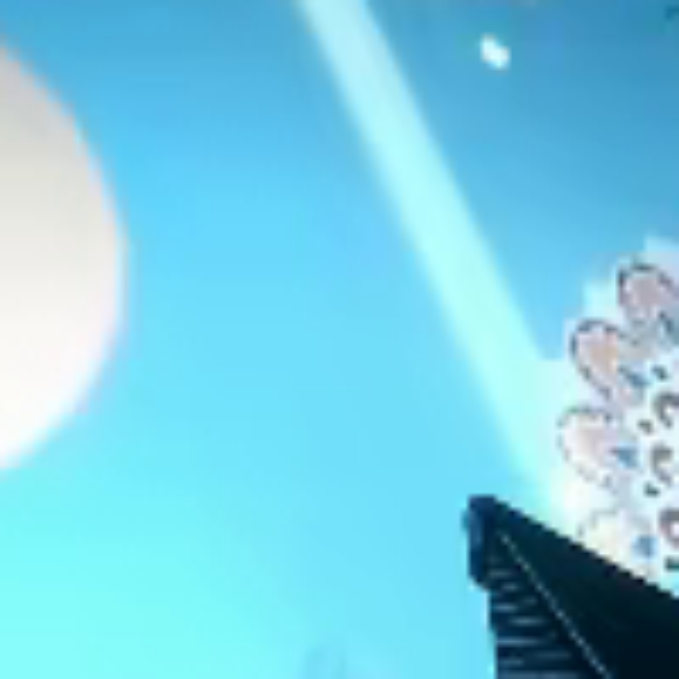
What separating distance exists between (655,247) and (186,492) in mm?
270

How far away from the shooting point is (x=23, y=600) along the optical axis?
1.726ft

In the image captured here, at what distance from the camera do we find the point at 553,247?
0.710 metres

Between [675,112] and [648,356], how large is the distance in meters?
0.142

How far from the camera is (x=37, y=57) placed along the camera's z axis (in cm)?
63.1

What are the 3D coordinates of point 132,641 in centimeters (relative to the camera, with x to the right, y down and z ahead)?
(-6.8, 10.0, 53.7)

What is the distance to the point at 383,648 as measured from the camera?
1.906 ft

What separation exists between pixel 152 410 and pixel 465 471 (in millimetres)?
127

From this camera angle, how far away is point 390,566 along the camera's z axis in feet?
1.961

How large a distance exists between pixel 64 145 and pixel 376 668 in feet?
0.741

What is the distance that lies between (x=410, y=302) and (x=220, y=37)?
13.7 centimetres

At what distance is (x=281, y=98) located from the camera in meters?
0.679

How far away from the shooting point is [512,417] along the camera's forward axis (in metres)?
0.657

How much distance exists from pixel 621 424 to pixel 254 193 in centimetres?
17.6

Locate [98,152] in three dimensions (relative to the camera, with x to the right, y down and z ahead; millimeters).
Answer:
(-93, -72, 624)

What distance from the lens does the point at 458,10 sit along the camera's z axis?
75.2cm

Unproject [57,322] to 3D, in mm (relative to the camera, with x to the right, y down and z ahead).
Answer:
(-101, -6, 580)

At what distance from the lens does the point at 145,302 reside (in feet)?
1.976
